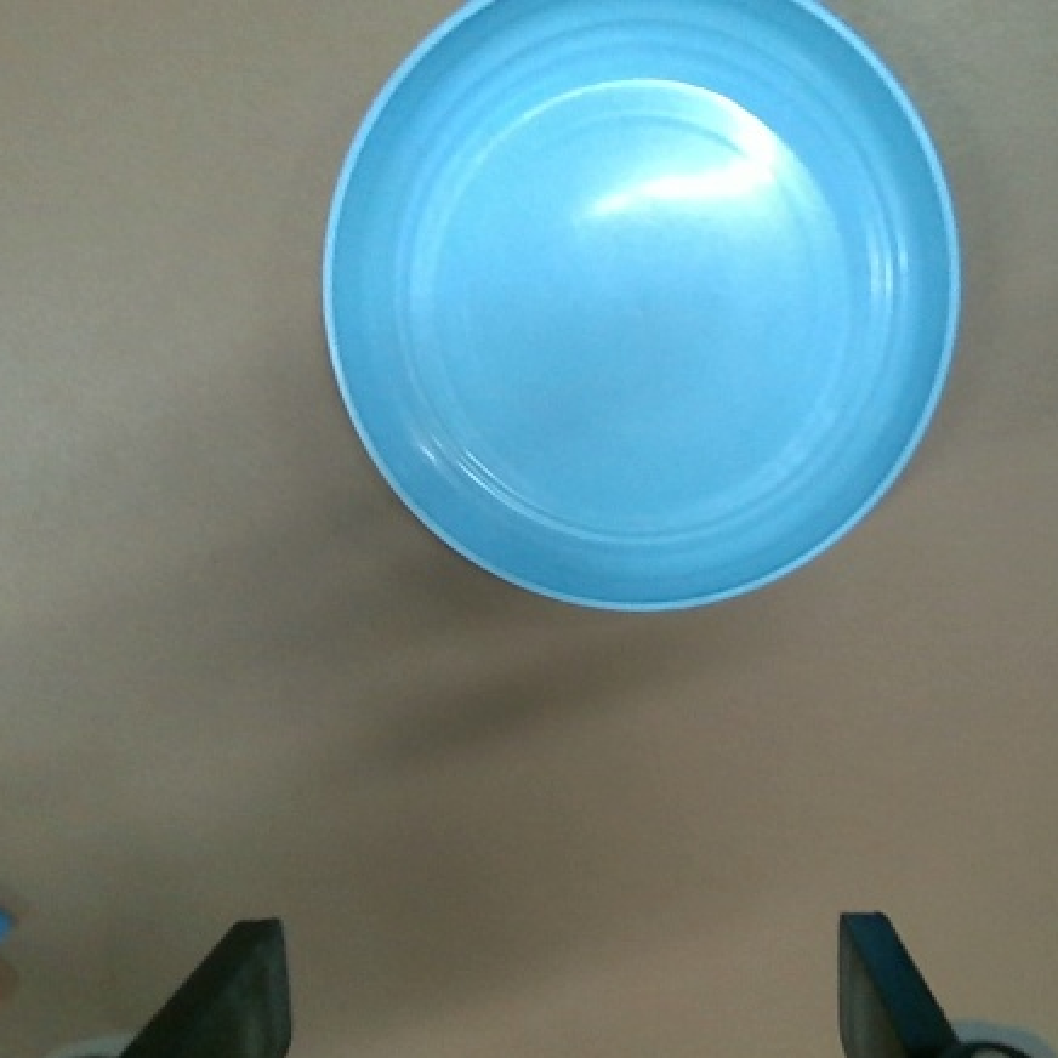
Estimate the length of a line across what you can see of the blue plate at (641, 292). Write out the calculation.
Physical span ≈ 19.7 cm
Edges: (323, 305), (959, 305)
Span in the image = 959 − 323 = 636 px
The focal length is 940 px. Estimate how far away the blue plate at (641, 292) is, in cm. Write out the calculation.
Distance = focal length × physical span / span in the image = 940 × 19.7 / 636 = 29.1 cm
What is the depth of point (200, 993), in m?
0.124
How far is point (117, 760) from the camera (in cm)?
38.4
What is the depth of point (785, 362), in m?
0.317
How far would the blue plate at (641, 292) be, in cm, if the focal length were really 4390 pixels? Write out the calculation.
Distance = focal length × physical span / span in the image = 4390 × 19.7 / 636 = 136.0 cm
